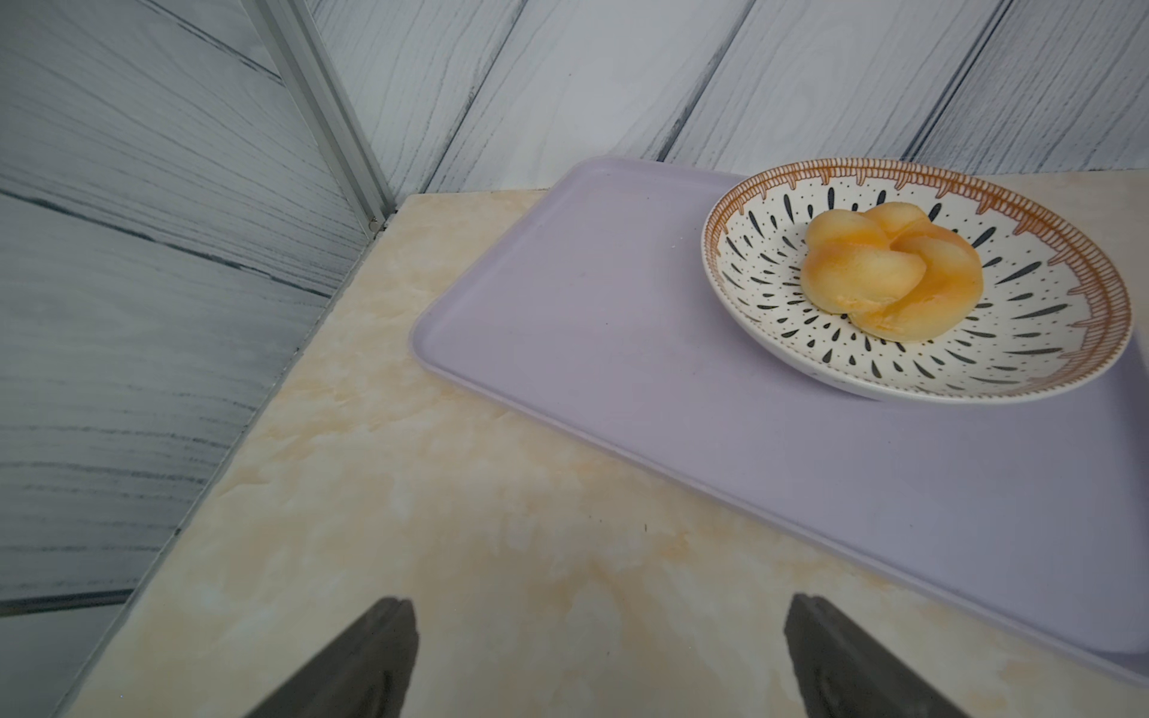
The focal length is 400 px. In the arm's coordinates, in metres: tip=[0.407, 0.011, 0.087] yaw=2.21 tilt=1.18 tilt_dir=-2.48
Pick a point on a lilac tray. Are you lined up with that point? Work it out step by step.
Lilac tray: at (591, 324)
Going straight down, the gripper lands at: (597, 654)
Error right in the picture ≈ 0.001 m
Error up in the picture ≈ 0.160 m
Picture right, in the arm's axes = (cos(yaw), sin(yaw)) = (cos(2.21), sin(2.21)) = (-0.597, 0.803)
Picture up, in the arm's axes = (-sin(yaw), cos(yaw)) = (-0.803, -0.597)
Move = error right × picture right + error up × picture up = 0.001 × (-0.597, 0.803) + 0.160 × (-0.803, -0.597) = (-0.129, -0.095) m
New position = tip + move = (0.407, 0.011) + (-0.129, -0.095) = (0.278, -0.084) m
Distance to move = √((-0.129)² + (-0.095)²) = 0.160 m
Lined up (within 0.02 m)? 0.160 ≥ 0.02, so no
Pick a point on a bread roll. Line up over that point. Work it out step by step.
Bread roll: at (888, 274)
Going straight down, the gripper lands at: (597, 654)
Error right in the picture ≈ 0.154 m
Error up in the picture ≈ 0.147 m
Picture right, in the arm's axes = (cos(yaw), sin(yaw)) = (cos(2.21), sin(2.21)) = (-0.597, 0.803)
Picture up, in the arm's axes = (-sin(yaw), cos(yaw)) = (-0.803, -0.597)
Move = error right × picture right + error up × picture up = 0.154 × (-0.597, 0.803) + 0.147 × (-0.803, -0.597) = (-0.210, 0.036) m
New position = tip + move = (0.407, 0.011) + (-0.210, 0.036) = (0.197, 0.047) m
Distance to move = √((-0.210)² + 0.036²) = 0.213 m
Lined up to begin with (within 0.02 m)? 0.213 ≥ 0.02, so no
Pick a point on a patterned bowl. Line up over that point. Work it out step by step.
Patterned bowl: at (777, 348)
Going straight down, the gripper lands at: (597, 654)
Error right in the picture ≈ 0.090 m
Error up in the picture ≈ 0.110 m
Picture right, in the arm's axes = (cos(yaw), sin(yaw)) = (cos(2.21), sin(2.21)) = (-0.597, 0.803)
Picture up, in the arm's axes = (-sin(yaw), cos(yaw)) = (-0.803, -0.597)
Move = error right × picture right + error up × picture up = 0.090 × (-0.597, 0.803) + 0.110 × (-0.803, -0.597) = (-0.142, 0.007) m
New position = tip + move = (0.407, 0.011) + (-0.142, 0.007) = (0.265, 0.018) m
Distance to move = √((-0.142)² + 0.007²) = 0.142 m
Lined up to begin with (within 0.02 m)? 0.142 ≥ 0.02, so no
